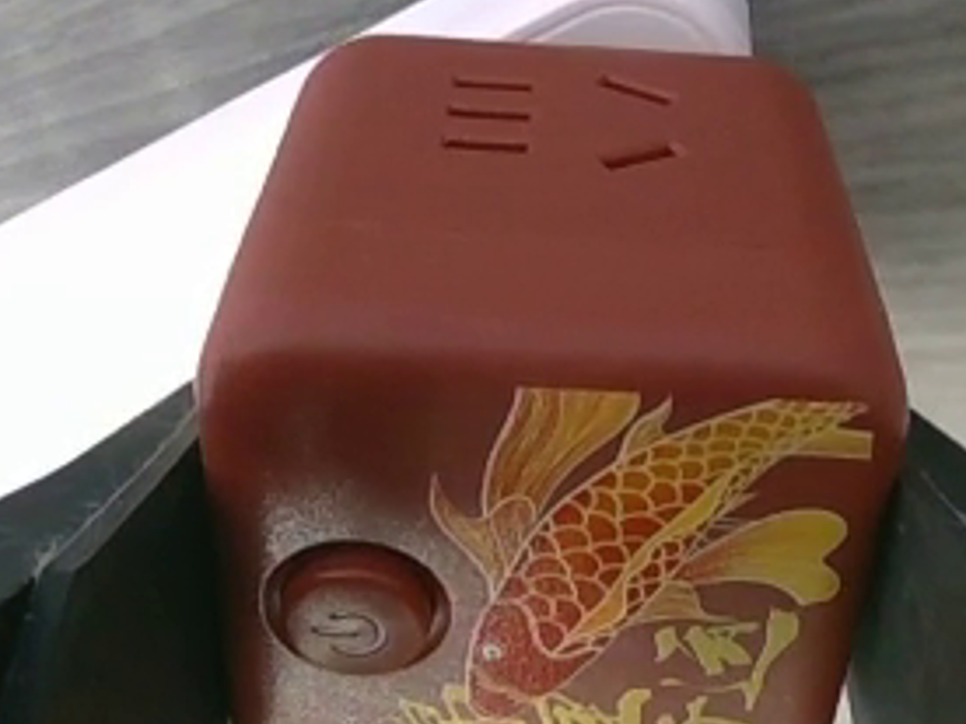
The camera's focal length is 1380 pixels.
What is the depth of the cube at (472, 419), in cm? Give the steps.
Real span ~ 5.4 cm
Edge pixels: (202, 407), (901, 440)
Apparent span = sqrt((901 - 202)**2 + (440 - 407)**2) = 700 px
Distance from the camera = focal length * real span / apparent span = 1380 * 5.4 / 700 = 10.6 cm
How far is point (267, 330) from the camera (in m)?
0.10
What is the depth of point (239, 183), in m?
0.17
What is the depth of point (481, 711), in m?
0.12
